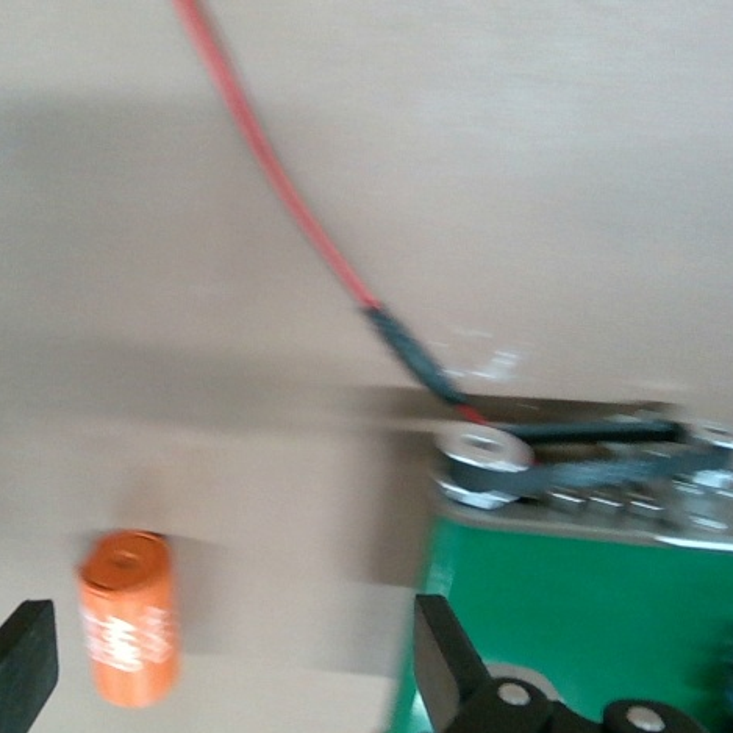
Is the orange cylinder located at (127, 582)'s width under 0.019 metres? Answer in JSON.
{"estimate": false}
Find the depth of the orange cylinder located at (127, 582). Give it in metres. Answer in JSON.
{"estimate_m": 0.285}
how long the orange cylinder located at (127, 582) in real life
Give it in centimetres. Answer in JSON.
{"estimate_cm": 9.1}
